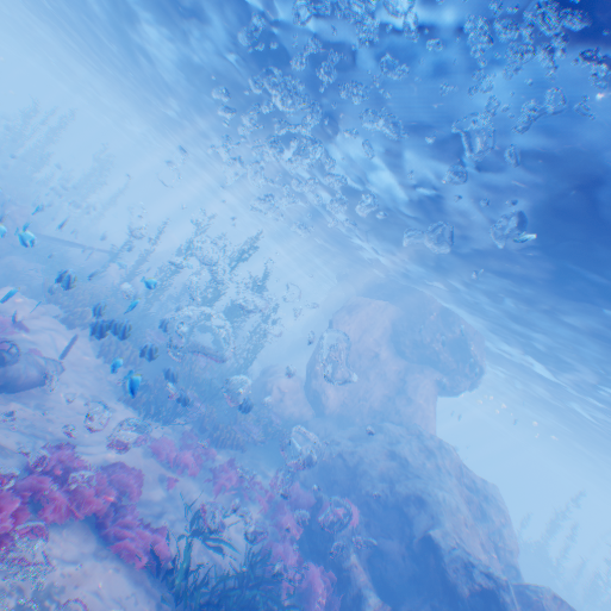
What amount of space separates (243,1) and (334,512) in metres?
16.3

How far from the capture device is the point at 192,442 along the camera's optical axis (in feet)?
46.7

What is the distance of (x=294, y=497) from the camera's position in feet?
45.8

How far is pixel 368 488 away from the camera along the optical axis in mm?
15259

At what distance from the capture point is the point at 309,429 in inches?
815

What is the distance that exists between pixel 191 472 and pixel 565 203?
44.7ft

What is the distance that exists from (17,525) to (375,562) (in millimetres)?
10070

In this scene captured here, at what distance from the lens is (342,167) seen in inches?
656

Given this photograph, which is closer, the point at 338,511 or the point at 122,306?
the point at 338,511

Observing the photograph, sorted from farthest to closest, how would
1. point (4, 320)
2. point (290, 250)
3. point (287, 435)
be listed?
point (290, 250), point (287, 435), point (4, 320)

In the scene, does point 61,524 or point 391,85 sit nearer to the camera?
point 61,524

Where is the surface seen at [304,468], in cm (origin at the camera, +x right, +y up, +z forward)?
(3, -678, 1660)

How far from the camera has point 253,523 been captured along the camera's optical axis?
12.5 metres

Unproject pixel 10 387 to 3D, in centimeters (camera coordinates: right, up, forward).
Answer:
(-771, -210, 1082)

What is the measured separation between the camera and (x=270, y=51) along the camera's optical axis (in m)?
12.4

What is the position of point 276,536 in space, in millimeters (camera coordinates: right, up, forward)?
(-819, -7100, 12461)

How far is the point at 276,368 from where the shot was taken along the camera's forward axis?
77.7 feet

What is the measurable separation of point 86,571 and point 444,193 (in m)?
13.6

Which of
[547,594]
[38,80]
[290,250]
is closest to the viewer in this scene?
[547,594]

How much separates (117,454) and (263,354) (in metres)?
27.0

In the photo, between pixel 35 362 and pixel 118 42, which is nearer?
pixel 35 362

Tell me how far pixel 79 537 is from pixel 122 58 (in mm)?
27197

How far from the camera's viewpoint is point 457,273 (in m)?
18.6
